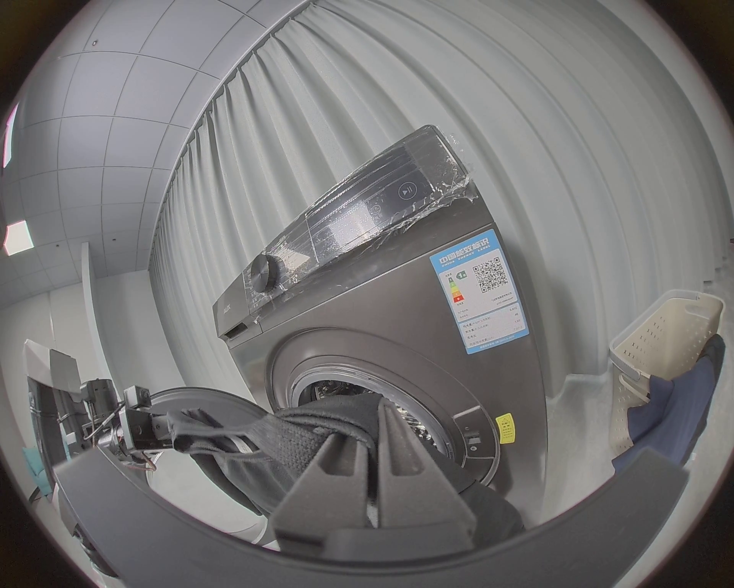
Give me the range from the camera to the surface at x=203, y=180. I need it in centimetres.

I'd estimate 121 centimetres.

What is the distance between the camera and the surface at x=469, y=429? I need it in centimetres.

Around 21 centimetres.

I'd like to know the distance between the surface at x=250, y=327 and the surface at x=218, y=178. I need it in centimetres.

Looks like 146 centimetres.

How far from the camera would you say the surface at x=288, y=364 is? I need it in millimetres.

It's 343 millimetres away.

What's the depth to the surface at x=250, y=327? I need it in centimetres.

35 centimetres, roughly.

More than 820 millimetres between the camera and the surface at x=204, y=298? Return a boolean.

true

